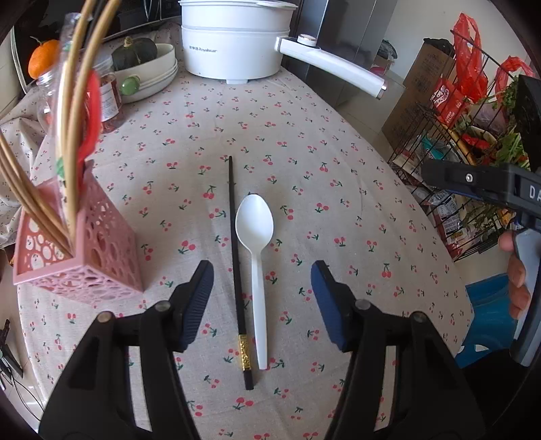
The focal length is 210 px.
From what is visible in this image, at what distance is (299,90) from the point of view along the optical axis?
1.212 ft

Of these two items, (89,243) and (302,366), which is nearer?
(89,243)

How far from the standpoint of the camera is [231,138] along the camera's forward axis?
269 mm

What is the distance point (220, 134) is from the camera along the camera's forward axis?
10.63 inches

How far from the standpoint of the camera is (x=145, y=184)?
21.4 cm

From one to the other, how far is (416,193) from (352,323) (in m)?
0.403

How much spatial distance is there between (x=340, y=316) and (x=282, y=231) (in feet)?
0.460

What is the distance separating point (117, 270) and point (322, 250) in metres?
0.185

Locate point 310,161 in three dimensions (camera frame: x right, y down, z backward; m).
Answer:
(0.066, -0.068, -0.267)

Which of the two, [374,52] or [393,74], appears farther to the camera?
[393,74]

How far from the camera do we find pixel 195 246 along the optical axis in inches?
7.41

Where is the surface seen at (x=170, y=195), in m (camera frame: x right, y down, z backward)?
(-0.099, -0.019, -0.212)

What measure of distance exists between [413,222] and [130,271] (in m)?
0.335

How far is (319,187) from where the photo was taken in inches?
9.66

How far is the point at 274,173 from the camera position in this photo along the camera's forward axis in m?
0.247

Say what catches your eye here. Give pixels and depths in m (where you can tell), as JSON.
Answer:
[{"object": "black chopstick", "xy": [237, 267], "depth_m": 0.181}, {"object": "pink holder", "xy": [81, 250]}, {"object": "white spoon", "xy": [256, 257], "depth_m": 0.185}]

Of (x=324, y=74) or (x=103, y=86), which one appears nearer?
(x=103, y=86)

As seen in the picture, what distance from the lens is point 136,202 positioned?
0.201 metres
